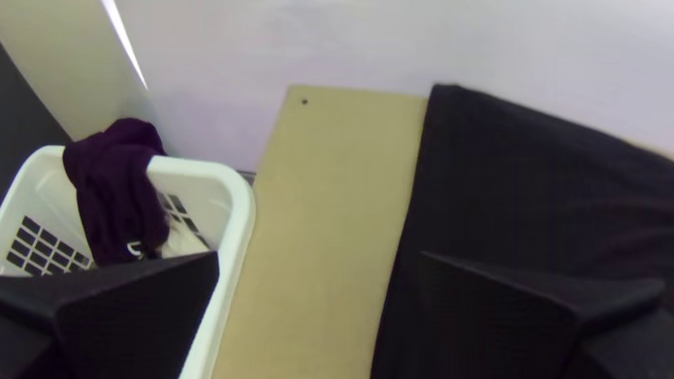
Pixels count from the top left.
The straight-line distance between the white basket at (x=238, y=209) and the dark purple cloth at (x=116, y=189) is 159 mm.
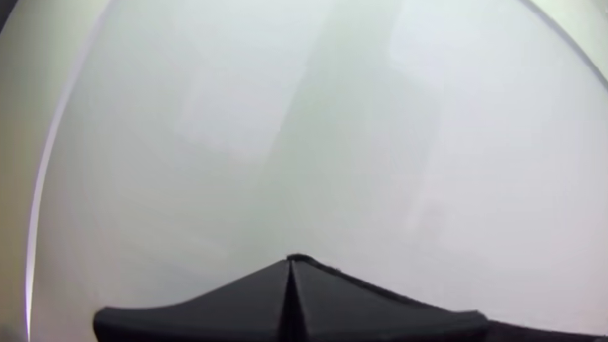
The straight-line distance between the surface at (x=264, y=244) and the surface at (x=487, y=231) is 423 mm.
